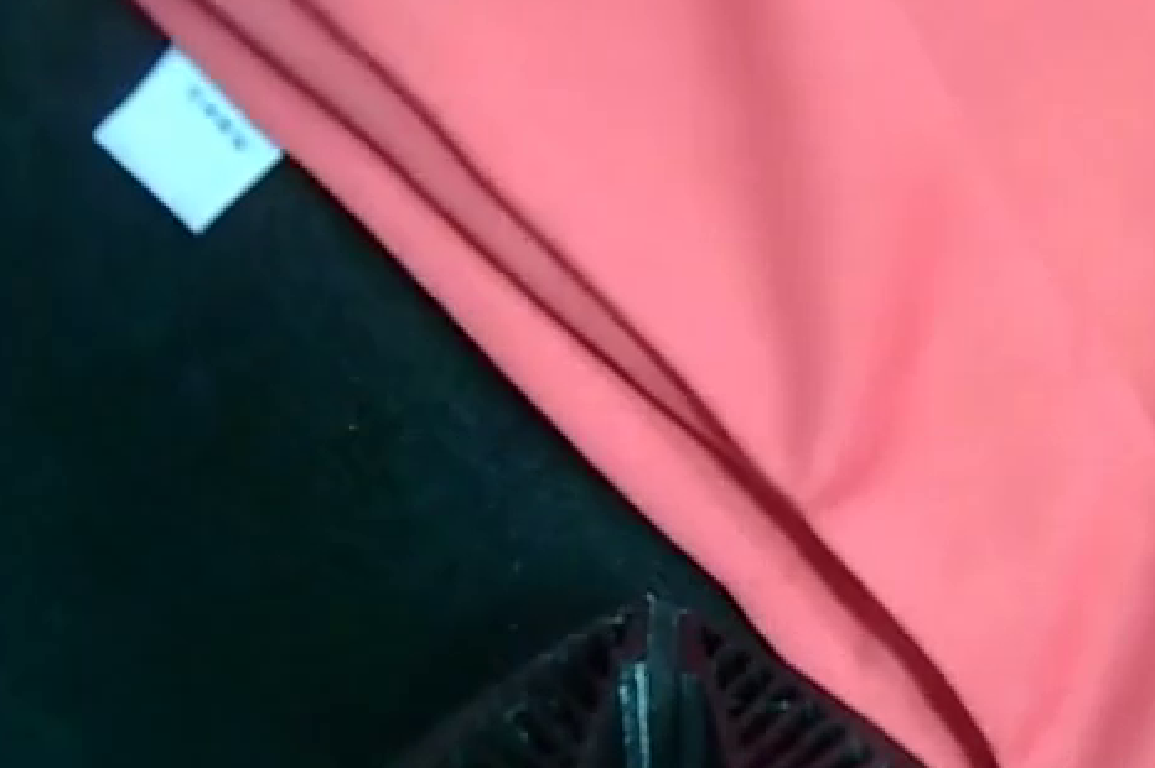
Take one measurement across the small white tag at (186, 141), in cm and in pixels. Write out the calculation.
True span: about 1.6 cm
Opposite edges: (144, 184), (228, 100)
Span in pixels = sqrt((228 - 144)^2 + (184 - 100)^2) = 119 px
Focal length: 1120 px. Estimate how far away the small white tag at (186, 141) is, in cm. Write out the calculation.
Depth = focal length * true span / span in pixels = 1120 * 1.6 / 119 = 15.1 cm
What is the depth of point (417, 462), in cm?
15.0
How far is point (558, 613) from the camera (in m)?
0.154
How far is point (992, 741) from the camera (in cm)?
15.6
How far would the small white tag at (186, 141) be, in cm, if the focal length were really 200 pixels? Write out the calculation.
Depth = focal length * true span / span in pixels = 200 * 1.6 / 119 = 2.7 cm
